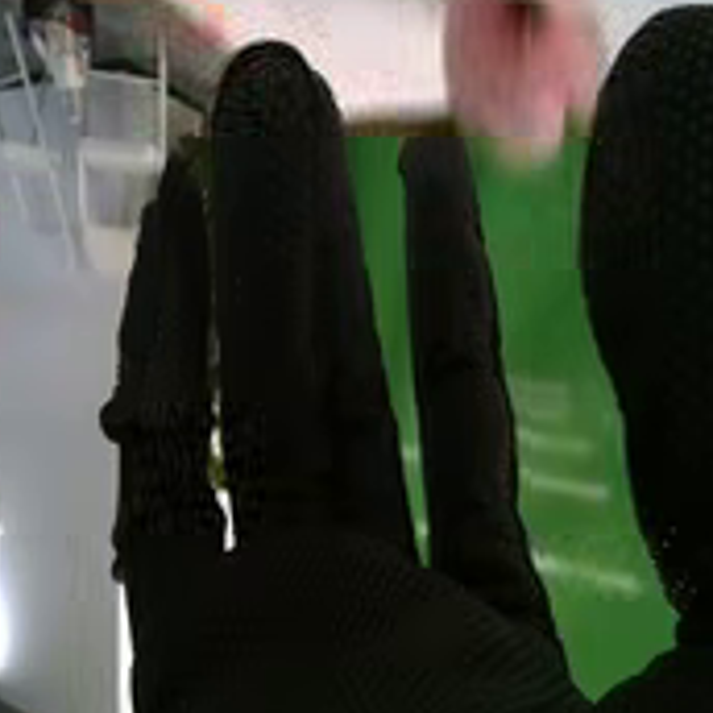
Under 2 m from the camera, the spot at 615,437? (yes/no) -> Yes.
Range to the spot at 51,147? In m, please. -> Maybe 2.63 m.
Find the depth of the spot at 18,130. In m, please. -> That's 2.69 m.
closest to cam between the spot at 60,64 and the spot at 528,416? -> The closer one is the spot at 528,416.
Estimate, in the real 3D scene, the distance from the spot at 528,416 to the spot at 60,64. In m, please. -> My estimate is 1.71 m.
